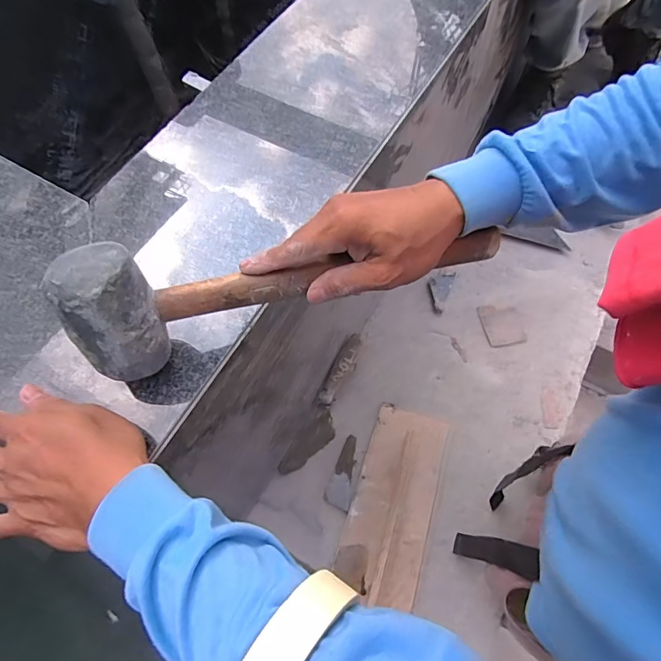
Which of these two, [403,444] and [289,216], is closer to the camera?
[289,216]

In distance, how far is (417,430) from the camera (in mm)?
769

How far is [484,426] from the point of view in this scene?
788 mm

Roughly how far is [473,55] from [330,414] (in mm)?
613

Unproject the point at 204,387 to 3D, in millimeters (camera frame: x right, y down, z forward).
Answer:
(-104, 47, 365)

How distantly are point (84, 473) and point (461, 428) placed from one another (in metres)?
0.630

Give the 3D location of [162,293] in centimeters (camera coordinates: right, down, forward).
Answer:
(-12.0, -2.6, 31.6)

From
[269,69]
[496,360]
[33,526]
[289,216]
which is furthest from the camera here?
[496,360]

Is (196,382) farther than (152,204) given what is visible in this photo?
No

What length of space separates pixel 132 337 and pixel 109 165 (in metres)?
1.789

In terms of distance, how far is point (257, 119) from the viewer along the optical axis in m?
0.494

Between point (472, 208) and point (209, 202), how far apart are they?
0.260m

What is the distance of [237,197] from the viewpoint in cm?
44.5

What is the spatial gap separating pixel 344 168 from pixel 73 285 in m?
0.289

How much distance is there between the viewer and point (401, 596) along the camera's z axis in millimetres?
663

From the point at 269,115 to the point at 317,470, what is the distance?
55.7 centimetres

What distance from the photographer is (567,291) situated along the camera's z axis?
91.1cm

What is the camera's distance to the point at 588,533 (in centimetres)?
31.2

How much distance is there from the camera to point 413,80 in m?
0.516

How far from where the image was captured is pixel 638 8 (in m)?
1.001

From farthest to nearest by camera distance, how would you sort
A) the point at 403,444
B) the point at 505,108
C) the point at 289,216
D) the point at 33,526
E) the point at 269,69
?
1. the point at 505,108
2. the point at 403,444
3. the point at 269,69
4. the point at 289,216
5. the point at 33,526

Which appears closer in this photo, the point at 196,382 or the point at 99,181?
the point at 196,382

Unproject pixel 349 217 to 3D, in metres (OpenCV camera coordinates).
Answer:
(0.013, -0.076, 0.296)
